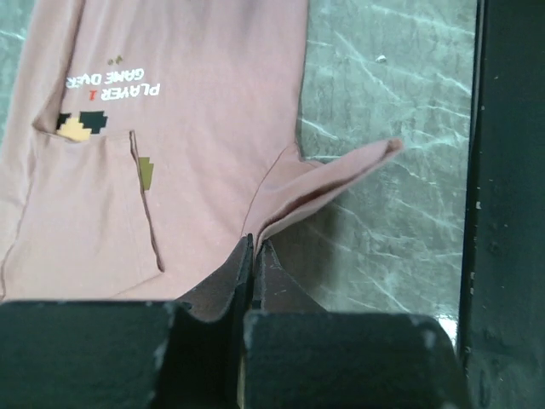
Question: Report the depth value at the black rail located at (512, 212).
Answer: Estimated at 23.9 cm.

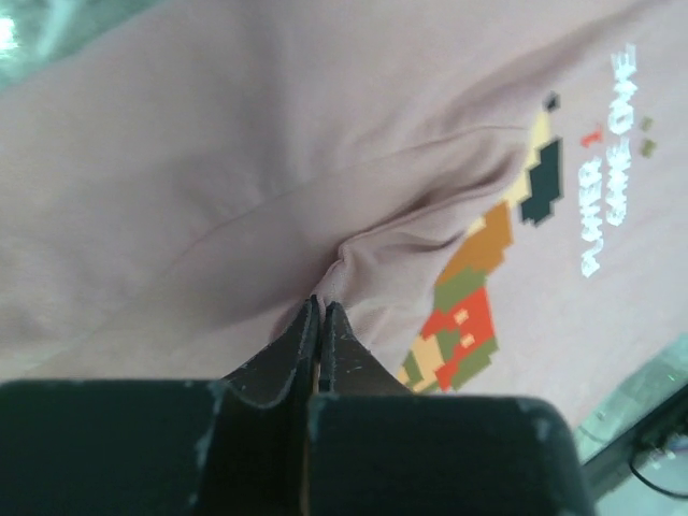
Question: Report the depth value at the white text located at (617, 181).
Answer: Estimated at 22.7 cm.

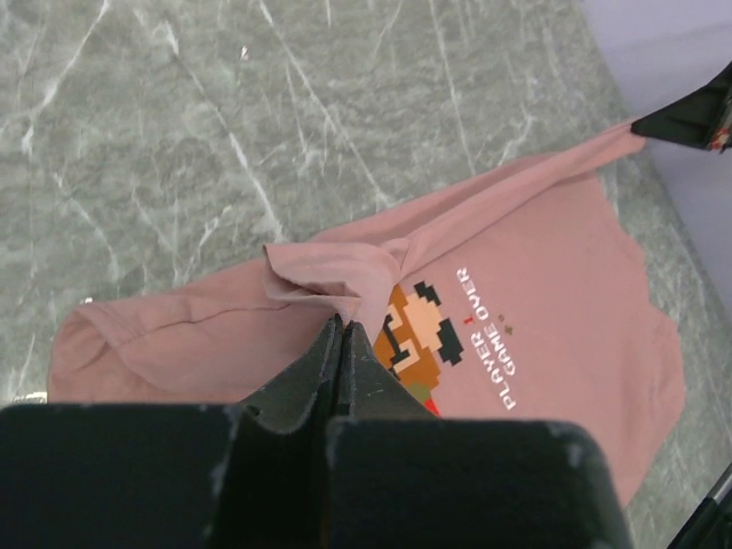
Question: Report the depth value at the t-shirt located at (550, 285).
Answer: Estimated at 50.0 cm.

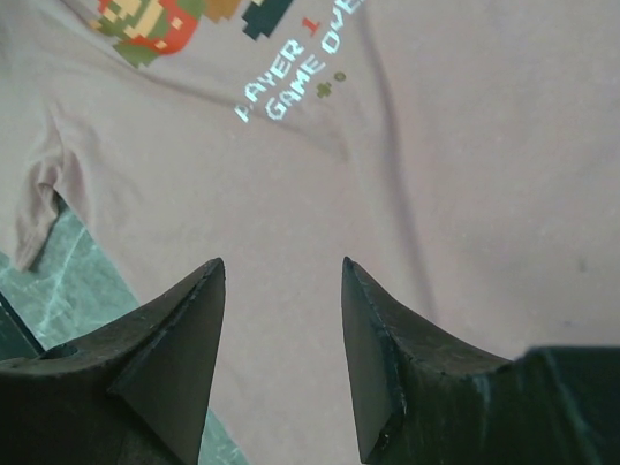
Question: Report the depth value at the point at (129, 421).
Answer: Estimated at 6.9 cm.

